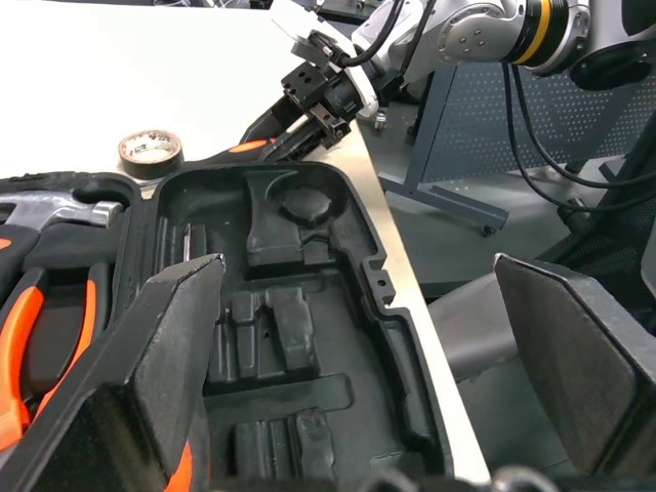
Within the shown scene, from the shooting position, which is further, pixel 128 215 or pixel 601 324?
pixel 128 215

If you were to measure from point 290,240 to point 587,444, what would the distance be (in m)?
0.210

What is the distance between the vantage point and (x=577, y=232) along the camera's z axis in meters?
0.606

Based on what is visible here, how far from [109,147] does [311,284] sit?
0.211 metres

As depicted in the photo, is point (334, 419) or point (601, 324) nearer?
point (601, 324)

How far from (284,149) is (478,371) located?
1.031 feet

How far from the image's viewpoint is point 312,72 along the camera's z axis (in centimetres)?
30.5

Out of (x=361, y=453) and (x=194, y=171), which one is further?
(x=194, y=171)

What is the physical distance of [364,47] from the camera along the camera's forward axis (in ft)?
0.995

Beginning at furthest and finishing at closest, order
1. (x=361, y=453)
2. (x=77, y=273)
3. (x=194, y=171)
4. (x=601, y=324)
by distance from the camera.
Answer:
(x=194, y=171)
(x=77, y=273)
(x=361, y=453)
(x=601, y=324)

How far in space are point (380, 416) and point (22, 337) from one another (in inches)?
7.29

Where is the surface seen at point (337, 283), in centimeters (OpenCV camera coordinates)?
(0.7, 2.3, 26.2)

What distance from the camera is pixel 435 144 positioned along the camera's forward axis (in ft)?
4.117

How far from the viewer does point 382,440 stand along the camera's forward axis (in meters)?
0.198

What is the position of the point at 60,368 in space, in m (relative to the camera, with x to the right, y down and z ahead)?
(-0.131, 0.060, 0.199)

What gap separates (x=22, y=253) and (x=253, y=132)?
186 mm

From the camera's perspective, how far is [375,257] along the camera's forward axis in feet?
0.826

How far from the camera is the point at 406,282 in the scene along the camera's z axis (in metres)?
0.274

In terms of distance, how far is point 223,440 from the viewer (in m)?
0.190

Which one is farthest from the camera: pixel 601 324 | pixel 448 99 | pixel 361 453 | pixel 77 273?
pixel 448 99

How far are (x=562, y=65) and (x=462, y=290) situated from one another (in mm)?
242

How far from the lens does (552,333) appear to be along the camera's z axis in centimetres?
7.7

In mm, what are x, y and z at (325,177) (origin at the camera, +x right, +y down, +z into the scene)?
(-1, -52, 309)
